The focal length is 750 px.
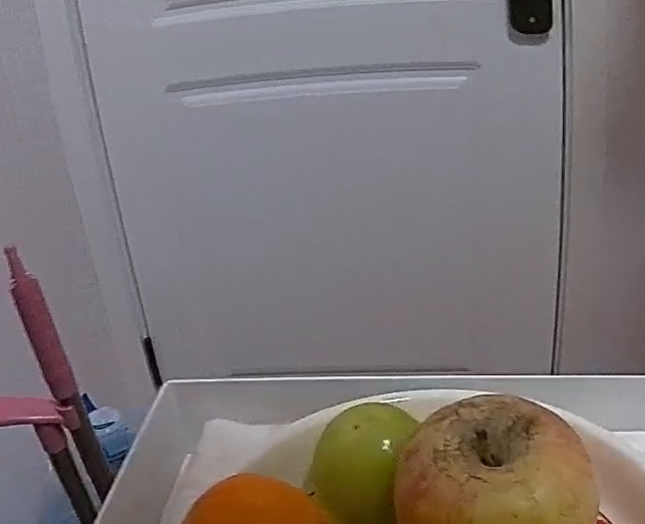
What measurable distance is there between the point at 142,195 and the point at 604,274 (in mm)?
808

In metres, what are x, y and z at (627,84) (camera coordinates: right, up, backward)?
(0.476, 0.298, -1.105)

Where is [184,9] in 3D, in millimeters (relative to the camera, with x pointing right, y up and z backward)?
(-215, 409, -1139)

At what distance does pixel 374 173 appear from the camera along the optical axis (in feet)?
4.016

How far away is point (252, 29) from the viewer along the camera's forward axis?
45.03 inches

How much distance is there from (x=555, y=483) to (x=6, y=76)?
1.056 m

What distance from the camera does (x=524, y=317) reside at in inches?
51.39

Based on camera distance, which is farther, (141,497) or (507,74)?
(507,74)

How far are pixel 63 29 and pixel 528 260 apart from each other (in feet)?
2.843

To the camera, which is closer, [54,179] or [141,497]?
[141,497]

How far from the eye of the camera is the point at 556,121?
45.22 inches

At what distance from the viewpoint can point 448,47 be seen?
1120 millimetres

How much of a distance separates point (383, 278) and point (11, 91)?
69.2 cm

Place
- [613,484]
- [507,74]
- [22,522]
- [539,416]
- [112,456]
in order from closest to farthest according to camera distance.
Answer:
[539,416]
[613,484]
[112,456]
[22,522]
[507,74]

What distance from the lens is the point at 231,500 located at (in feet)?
0.718

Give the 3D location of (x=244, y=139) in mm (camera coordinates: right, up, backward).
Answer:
(-127, 204, -1224)

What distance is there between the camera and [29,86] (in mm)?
1119

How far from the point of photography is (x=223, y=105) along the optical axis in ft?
3.941

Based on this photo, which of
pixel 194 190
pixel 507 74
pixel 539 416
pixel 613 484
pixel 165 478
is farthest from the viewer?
pixel 194 190

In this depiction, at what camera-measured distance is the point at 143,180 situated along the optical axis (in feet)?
4.158

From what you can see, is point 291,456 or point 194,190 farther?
point 194,190

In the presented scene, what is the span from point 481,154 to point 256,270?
43.8 centimetres

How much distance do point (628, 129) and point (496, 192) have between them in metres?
0.245
